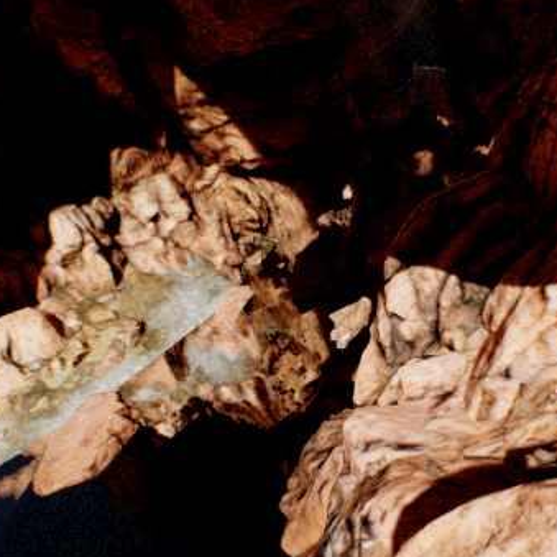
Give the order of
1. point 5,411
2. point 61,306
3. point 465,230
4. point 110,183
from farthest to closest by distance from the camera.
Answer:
1. point 110,183
2. point 61,306
3. point 5,411
4. point 465,230

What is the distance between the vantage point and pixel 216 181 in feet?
106

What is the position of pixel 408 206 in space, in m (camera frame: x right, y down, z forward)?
(7.65, -4.05, 30.75)

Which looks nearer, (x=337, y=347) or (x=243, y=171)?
(x=337, y=347)

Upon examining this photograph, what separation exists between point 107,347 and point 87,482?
8.39m

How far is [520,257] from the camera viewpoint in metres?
10.7

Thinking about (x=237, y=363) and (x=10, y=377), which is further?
(x=10, y=377)

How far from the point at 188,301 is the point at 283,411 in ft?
37.5

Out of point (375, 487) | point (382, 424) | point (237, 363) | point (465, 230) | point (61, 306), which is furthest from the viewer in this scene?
point (61, 306)

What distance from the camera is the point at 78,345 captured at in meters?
26.4

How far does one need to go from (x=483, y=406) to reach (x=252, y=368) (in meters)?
13.9

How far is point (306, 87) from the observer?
30943 millimetres

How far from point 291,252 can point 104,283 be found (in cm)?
1015

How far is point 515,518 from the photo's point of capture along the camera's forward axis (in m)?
3.82

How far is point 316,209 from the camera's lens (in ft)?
113

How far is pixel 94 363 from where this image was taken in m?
26.1

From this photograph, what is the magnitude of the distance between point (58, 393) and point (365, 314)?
575 inches

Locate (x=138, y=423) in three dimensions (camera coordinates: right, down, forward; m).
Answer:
(-5.60, 6.00, 21.66)

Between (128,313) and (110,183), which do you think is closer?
(128,313)

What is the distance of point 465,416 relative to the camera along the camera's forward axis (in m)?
9.35

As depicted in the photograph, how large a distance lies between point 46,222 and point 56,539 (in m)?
16.2

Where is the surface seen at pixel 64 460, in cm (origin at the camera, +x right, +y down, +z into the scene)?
(-813, 714, 2062)

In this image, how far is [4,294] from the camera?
27746 millimetres
